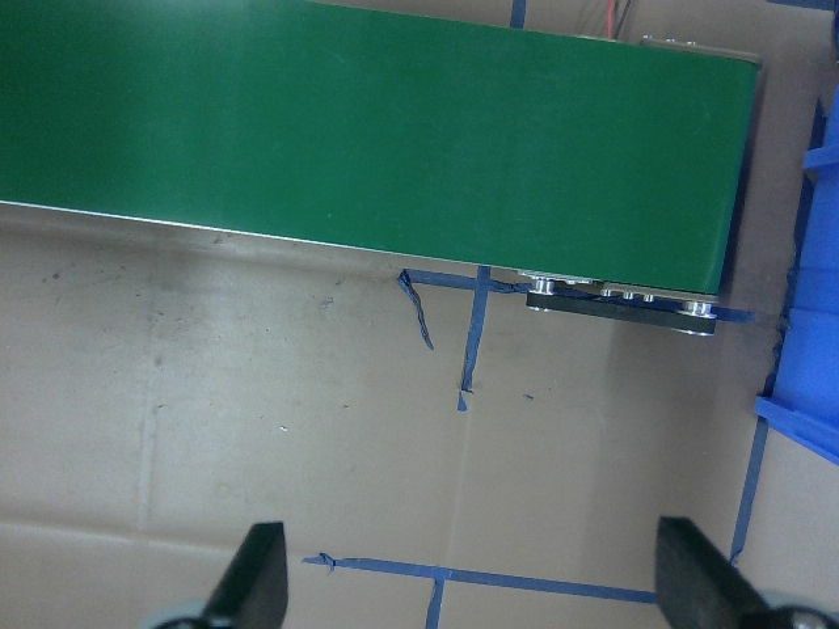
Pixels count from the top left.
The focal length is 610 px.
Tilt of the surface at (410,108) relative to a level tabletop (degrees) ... 0
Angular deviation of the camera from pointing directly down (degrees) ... 7
